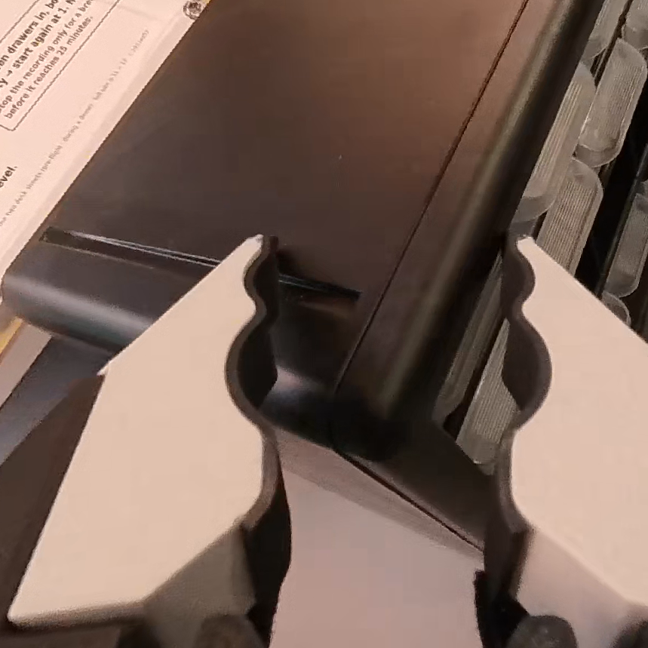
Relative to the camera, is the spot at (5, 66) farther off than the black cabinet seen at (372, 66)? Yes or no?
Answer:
yes
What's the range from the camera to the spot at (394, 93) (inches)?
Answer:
6.5
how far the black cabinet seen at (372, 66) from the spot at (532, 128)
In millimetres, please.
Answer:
55
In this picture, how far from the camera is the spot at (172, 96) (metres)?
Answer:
0.217
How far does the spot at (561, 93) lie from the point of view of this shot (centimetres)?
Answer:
15.6
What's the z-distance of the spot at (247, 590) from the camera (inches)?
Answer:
2.9
